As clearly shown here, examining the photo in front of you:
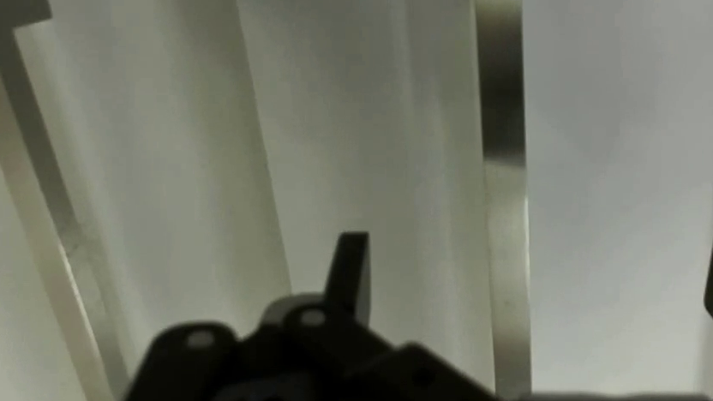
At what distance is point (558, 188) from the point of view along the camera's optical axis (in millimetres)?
205

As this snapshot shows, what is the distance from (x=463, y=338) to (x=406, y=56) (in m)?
0.108

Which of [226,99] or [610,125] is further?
[226,99]

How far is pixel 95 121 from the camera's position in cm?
24.9

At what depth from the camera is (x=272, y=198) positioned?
24.5 cm

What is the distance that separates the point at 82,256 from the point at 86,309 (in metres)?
0.020

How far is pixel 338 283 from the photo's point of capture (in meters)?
0.131

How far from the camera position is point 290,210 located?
0.229 metres

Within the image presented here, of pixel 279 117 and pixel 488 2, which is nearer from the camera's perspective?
pixel 488 2

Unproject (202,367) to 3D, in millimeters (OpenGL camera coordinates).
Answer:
(-24, -27, -104)

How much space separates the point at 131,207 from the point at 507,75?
0.165 metres

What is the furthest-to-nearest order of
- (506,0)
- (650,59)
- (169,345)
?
(650,59) → (506,0) → (169,345)

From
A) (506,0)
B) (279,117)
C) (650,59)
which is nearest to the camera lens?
(506,0)

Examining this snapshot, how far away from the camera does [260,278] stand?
0.262 metres

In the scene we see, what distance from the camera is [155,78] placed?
23.6cm

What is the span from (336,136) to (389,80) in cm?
2.7

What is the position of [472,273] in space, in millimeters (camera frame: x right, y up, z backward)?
(42, -26, -225)

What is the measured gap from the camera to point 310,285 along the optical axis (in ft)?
0.791

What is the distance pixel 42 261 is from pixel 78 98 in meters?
0.062

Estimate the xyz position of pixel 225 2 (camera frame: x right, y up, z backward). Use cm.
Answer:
(-4.4, 6.7, -21.8)

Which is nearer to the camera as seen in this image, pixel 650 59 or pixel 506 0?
pixel 506 0

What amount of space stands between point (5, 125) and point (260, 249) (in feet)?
0.317

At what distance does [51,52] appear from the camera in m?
0.241
